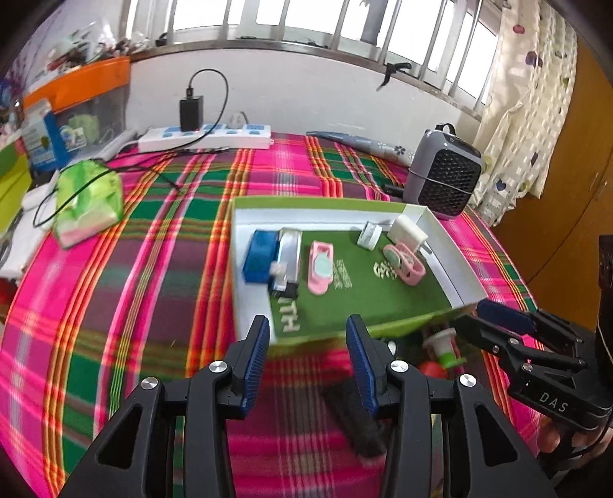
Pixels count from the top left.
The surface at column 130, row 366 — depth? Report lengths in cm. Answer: 12 centimeters
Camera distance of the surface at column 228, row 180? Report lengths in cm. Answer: 29 centimeters
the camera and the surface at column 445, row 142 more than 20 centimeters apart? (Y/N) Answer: Y
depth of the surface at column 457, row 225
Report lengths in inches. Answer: 14 inches
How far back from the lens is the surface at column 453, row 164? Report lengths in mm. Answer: 260 millimeters
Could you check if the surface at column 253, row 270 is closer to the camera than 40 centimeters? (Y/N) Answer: Y
